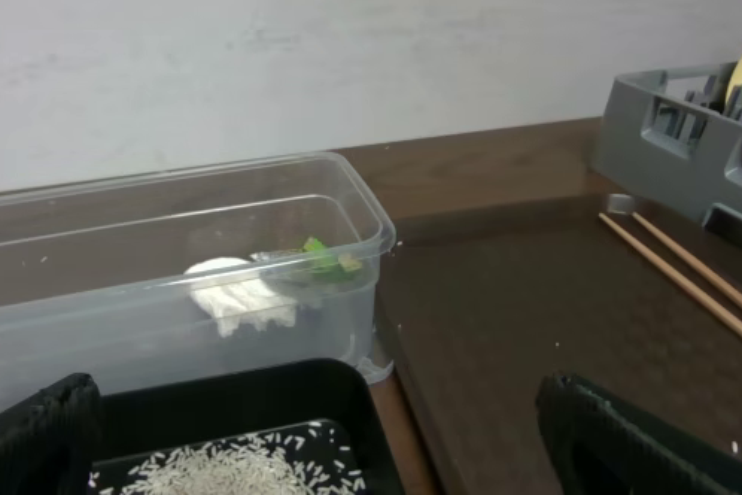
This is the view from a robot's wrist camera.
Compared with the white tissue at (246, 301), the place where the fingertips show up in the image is lower.
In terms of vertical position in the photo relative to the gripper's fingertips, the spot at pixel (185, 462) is further down.
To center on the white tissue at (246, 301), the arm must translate left.
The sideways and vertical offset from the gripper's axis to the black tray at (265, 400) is 0.03 m left and 0.13 m down.
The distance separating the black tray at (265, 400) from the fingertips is 0.19 m.
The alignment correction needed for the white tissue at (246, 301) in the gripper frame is 0.04 m left and 0.08 m down.
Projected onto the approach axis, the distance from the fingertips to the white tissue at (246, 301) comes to 0.14 m.
